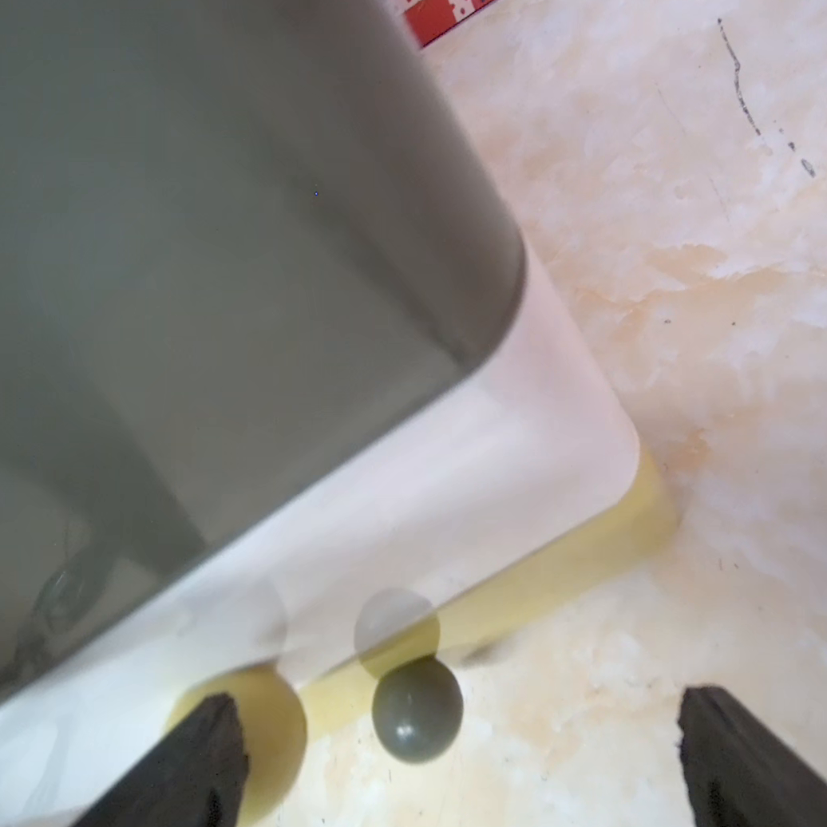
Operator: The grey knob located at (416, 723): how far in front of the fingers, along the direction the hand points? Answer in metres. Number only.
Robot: 0.043
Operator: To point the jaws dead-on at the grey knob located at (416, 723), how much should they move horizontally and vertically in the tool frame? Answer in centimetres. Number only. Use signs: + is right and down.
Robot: [-1.3, 5.6]
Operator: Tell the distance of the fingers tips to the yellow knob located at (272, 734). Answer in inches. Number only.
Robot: 1.6
